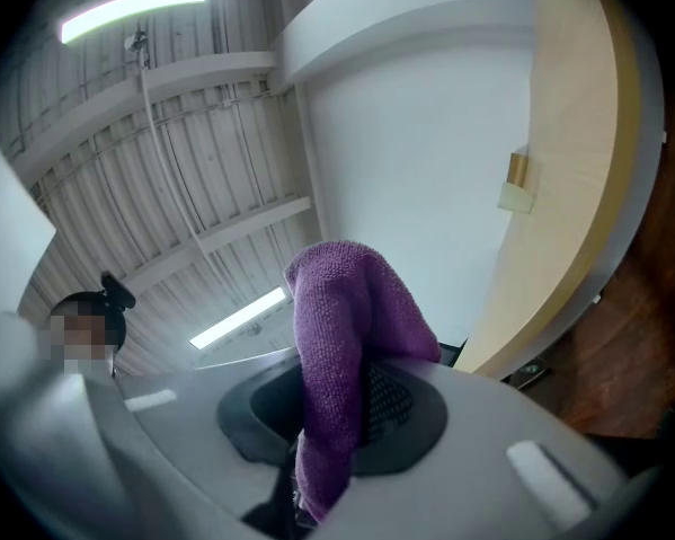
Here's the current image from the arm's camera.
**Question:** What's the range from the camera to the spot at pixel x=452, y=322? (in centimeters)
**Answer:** 141 centimeters.

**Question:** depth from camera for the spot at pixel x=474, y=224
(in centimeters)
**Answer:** 88 centimeters.

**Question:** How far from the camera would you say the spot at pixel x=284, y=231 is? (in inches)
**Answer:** 82 inches.

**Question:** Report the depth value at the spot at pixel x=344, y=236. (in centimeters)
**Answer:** 194 centimeters.

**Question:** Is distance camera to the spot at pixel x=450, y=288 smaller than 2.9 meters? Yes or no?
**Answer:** Yes.

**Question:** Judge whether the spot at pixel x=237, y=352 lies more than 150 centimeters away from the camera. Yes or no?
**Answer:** Yes.

